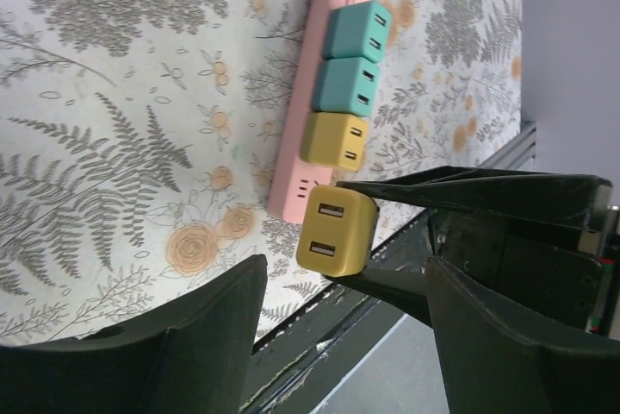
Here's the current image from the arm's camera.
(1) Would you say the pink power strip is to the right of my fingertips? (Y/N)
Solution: N
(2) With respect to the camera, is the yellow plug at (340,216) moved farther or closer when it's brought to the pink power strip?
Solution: farther
